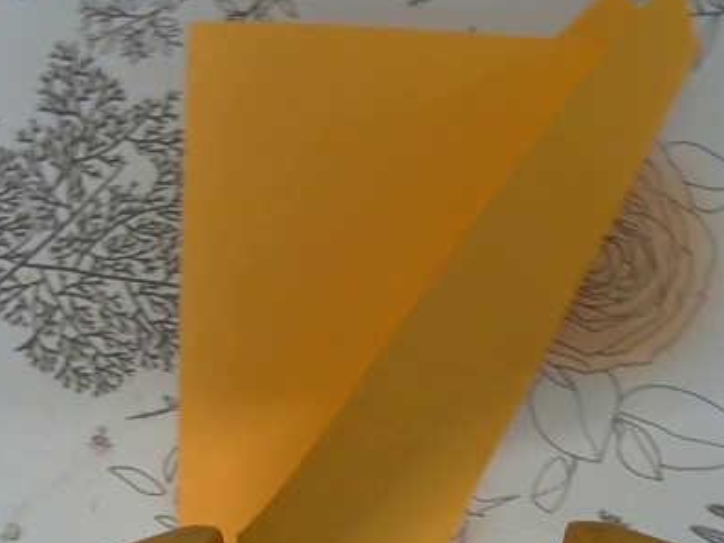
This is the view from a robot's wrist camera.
1. What distance is the point at (33, 428) from the camera at?
13.4 cm, roughly.
2. What distance is the point at (372, 413) from the camera at?
9.7 cm, roughly.
3. What distance is the point at (46, 323) from the camera at?
13.2 cm, roughly.
4. What distance is the point at (17, 457) from the camera at?
13.5 cm, roughly.
5. What distance is the point at (657, 21) from the camera at?
11.1 cm, roughly.
